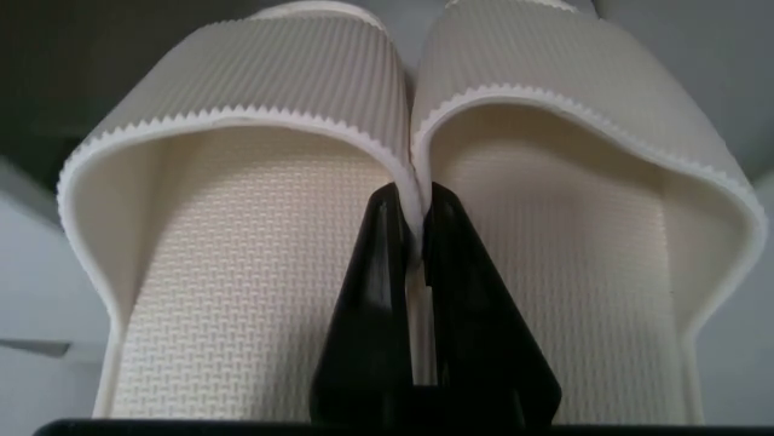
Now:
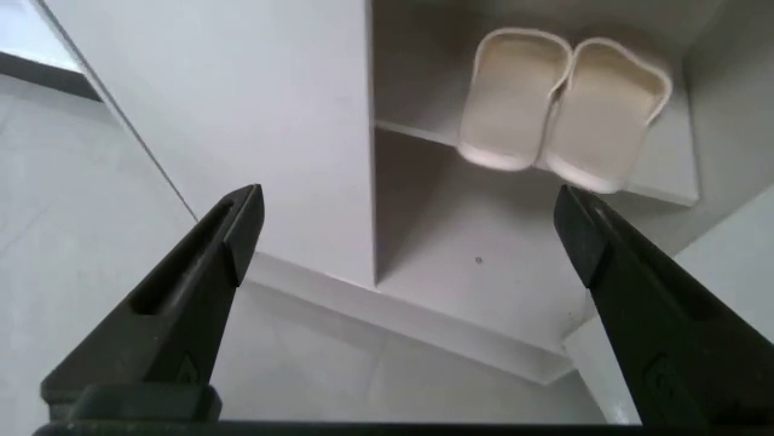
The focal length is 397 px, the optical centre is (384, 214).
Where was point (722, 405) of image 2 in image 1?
on the gripper
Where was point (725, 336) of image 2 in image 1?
on the gripper
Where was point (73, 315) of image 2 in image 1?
out of view
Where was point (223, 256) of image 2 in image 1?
on the gripper
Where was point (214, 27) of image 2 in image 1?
out of view
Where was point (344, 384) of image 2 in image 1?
out of view
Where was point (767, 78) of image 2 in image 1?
out of view
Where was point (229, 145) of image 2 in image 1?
out of view
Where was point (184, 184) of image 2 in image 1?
out of view
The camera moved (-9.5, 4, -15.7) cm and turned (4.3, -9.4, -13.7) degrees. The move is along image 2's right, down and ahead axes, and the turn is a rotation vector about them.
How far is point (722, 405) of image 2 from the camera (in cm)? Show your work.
Same point in image 1: it moves with the camera, so can't triangulate
Depth by eye: about 6.5 cm
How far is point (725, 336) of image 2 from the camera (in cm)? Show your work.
Same point in image 1: it moves with the camera, so can't triangulate
Depth by eye: about 7.2 cm
